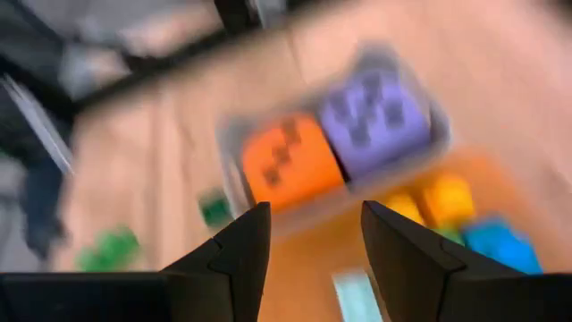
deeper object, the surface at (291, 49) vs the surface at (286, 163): The surface at (291, 49)
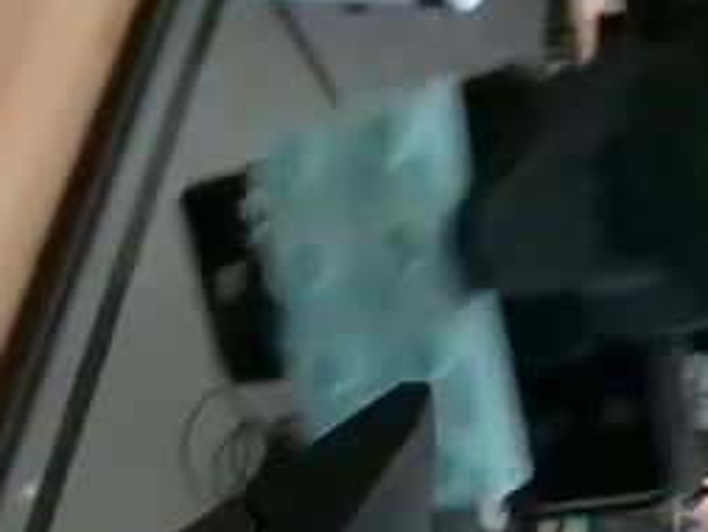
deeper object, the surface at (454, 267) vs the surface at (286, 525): The surface at (454, 267)
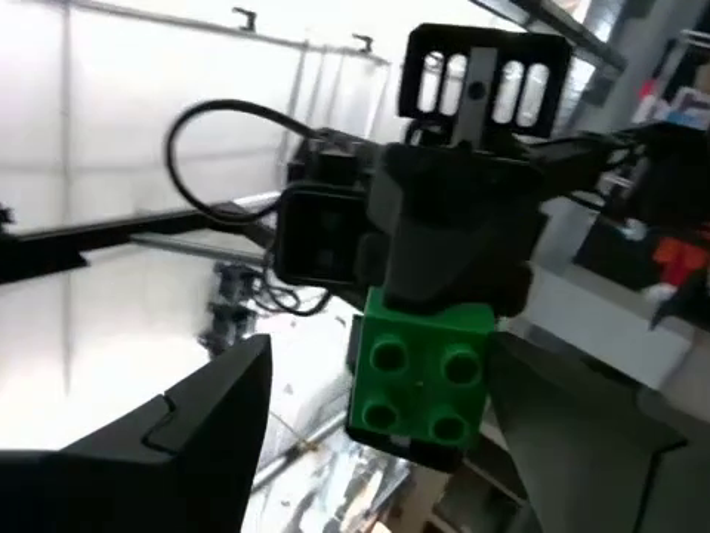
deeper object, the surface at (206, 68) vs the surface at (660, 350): The surface at (660, 350)
